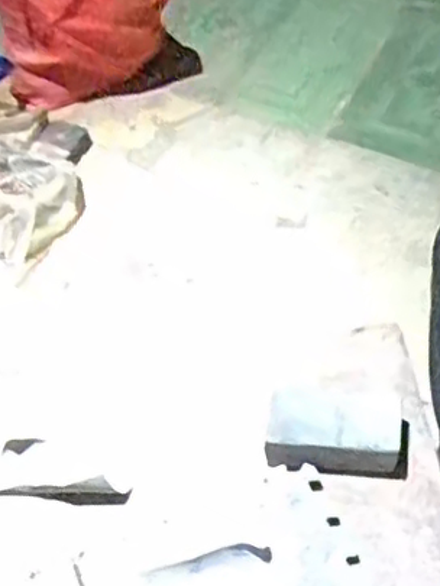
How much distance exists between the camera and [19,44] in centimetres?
139.6

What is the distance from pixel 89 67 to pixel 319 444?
973 mm

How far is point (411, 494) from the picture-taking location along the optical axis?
56.8 centimetres

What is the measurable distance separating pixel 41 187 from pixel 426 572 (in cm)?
87.9

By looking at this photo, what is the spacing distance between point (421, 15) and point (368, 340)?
101.7cm

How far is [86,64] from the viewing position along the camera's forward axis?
1379mm

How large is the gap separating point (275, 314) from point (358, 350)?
0.599 metres

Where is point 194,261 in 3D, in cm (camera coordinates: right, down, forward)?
(-3.5, -4.4, 124.8)

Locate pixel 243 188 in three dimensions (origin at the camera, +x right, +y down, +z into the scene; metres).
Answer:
(0.036, -0.148, 1.262)

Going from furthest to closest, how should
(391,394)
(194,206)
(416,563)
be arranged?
(194,206) > (391,394) > (416,563)

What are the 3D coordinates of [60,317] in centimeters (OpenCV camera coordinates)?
(-22.0, 3.7, 120.2)

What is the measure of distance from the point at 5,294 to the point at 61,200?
0.515ft

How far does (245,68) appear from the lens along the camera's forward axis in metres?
1.441

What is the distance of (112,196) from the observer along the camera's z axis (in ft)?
4.318

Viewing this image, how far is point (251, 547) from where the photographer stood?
0.535 meters

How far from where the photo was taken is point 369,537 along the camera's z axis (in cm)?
54.8

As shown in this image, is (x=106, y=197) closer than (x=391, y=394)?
No

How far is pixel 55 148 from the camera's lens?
1.377 m

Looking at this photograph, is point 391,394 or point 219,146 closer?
point 391,394

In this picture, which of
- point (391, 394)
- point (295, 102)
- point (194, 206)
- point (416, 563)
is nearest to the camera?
point (416, 563)

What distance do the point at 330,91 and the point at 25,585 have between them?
1018 mm

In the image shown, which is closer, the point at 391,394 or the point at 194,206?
the point at 391,394

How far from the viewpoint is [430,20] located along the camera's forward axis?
1.441 metres
